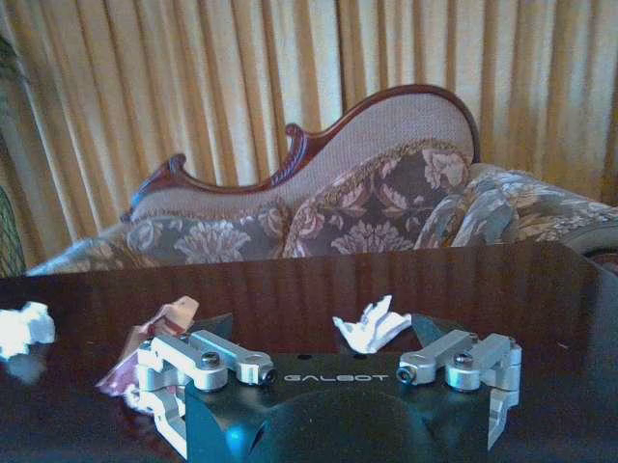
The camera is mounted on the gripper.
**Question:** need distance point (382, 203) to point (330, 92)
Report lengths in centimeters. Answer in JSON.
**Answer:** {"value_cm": 93}

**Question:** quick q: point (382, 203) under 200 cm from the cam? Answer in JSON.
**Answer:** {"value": true}

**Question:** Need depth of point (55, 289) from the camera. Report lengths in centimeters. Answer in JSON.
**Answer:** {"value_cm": 61}

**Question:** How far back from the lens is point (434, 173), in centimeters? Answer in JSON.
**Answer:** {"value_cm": 143}

